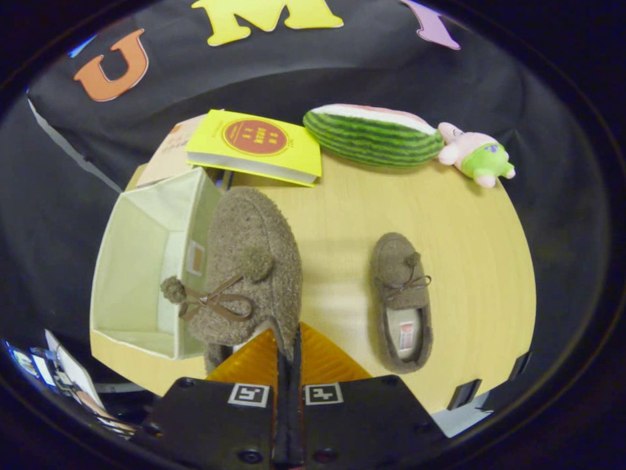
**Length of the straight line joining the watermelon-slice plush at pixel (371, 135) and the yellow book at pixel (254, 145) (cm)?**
Roughly 22.1 centimeters in a straight line.

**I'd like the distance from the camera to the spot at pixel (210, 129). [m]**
I'd say 0.348 meters.

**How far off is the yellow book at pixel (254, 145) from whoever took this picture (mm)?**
368 millimeters, roughly.

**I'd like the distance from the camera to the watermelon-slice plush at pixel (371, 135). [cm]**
Approximately 34.4 centimeters.

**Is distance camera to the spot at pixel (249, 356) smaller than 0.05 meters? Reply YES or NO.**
NO

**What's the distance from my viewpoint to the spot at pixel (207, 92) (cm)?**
About 42.9 centimeters.

